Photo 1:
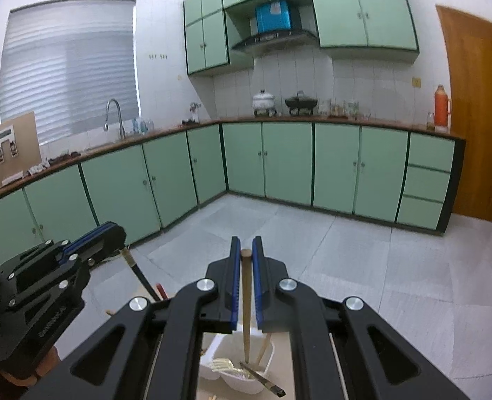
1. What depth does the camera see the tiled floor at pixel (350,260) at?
1.20 meters.
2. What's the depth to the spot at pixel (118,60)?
1.45 meters.
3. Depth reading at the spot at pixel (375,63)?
1.37 meters.
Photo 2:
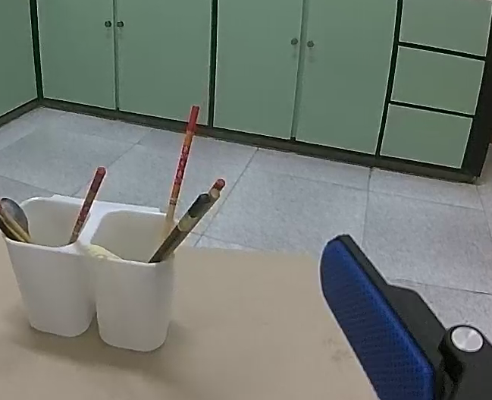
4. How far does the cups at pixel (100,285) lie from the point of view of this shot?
0.38 meters.
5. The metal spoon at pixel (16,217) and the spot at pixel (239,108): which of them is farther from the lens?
The spot at pixel (239,108).
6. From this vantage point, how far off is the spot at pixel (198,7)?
1.75 meters.
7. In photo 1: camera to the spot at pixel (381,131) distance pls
1.21 meters.
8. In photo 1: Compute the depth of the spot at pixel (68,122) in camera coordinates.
1.26 meters.
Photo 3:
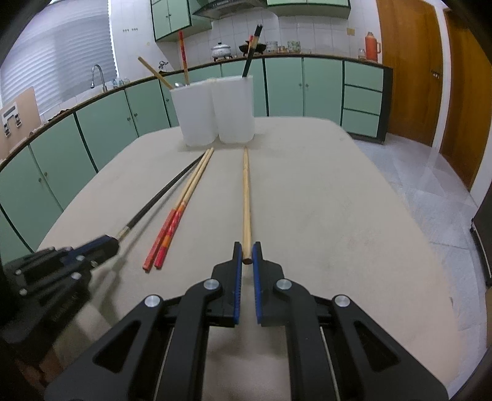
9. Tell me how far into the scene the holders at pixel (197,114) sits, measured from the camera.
0.31 meters.
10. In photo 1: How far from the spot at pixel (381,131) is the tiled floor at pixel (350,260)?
0.88 meters.
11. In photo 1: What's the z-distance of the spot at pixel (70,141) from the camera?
1.32 meters.
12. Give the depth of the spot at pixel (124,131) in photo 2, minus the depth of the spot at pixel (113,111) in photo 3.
0.93 meters.
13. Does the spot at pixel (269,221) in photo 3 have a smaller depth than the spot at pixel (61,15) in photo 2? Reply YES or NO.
YES.
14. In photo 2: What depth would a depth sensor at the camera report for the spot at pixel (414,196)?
1.73 meters.
